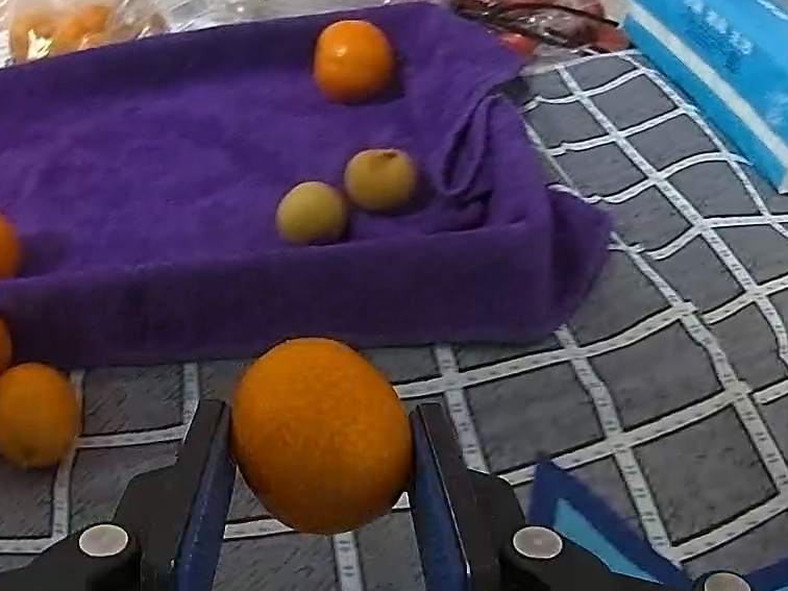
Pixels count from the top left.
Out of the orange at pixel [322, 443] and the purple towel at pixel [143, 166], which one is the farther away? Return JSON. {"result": "purple towel"}
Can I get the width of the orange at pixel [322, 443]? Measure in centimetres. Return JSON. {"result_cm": 3.0}
